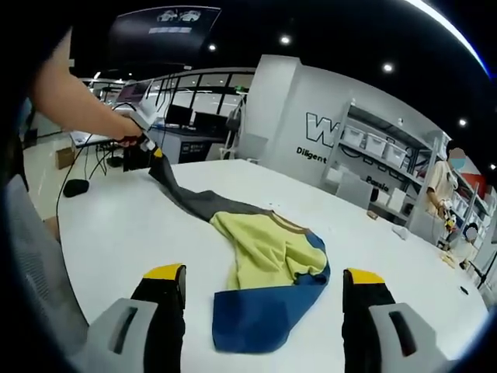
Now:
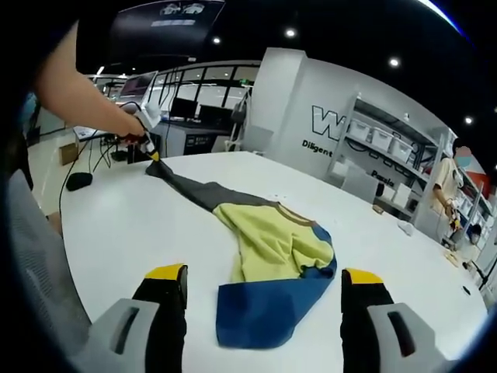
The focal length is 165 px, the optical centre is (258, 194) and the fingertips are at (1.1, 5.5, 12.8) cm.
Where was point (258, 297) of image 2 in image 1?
[253, 303]
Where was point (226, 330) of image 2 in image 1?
[223, 335]
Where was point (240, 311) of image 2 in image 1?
[235, 317]
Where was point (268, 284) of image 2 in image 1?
[262, 291]
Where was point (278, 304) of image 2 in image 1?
[272, 310]
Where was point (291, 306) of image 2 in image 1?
[285, 312]
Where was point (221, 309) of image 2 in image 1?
[217, 315]
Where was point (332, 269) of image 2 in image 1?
[325, 276]
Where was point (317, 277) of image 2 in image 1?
[310, 283]
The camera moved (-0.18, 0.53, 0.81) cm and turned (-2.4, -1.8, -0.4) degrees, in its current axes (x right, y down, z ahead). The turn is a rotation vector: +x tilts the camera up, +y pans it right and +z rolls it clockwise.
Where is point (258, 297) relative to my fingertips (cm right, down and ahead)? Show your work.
Same point in image 1: (253, 303)
Lens distortion: too large to triangulate
Depth ≈ 17.4 cm
Right of the camera ≈ 0.1 cm
Down from the camera ≈ 12.6 cm
From the fingertips = (right, down, depth) - fingertips = (0.1, 12.6, 17.4) - (1.1, 5.5, 12.8) = (-1.0, 7.1, 4.6) cm
Between the fingers? no
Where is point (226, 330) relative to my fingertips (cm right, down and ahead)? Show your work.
Same point in image 1: (223, 335)
Lens distortion: too large to triangulate
Depth ≈ 14.1 cm
Right of the camera ≈ -3.7 cm
Down from the camera ≈ 15.9 cm
From the fingertips = (right, down, depth) - fingertips = (-3.7, 15.9, 14.1) - (1.1, 5.5, 12.8) = (-4.8, 10.4, 1.3) cm
Between the fingers? no
